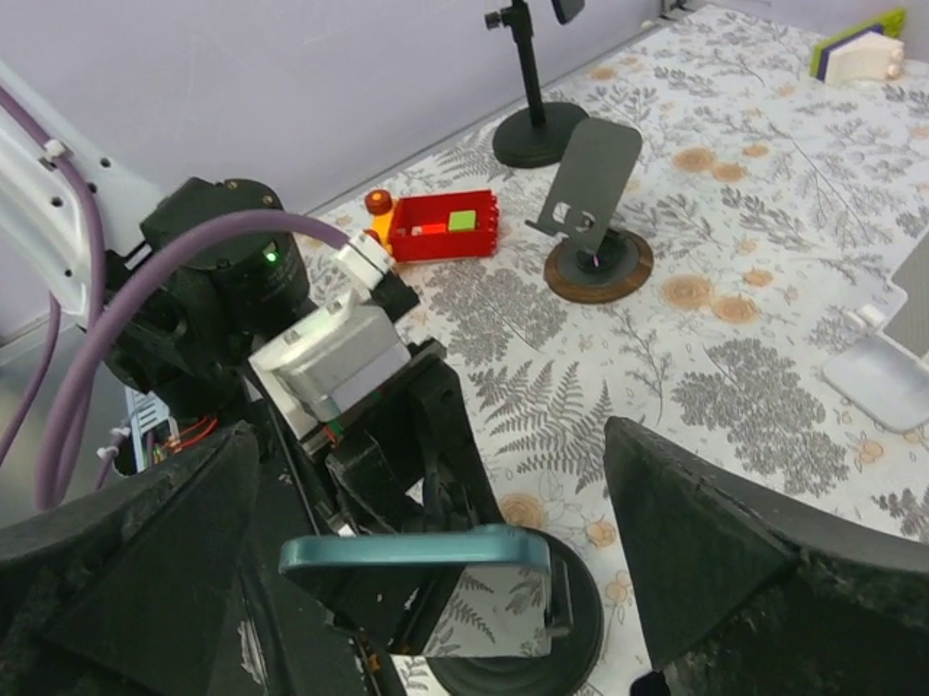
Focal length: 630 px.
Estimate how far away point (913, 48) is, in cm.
62.6
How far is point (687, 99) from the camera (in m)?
0.687
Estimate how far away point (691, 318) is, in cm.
49.4
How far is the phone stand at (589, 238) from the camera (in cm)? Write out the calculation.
Physical size ≈ 14.5 cm
Edges: (578, 125), (596, 302)
Apparent size = √((596 - 578)² + (302 - 125)²) = 178 px
Depth = focal length × physical size / apparent size = 630 × 14.5 / 178 = 51.3 cm
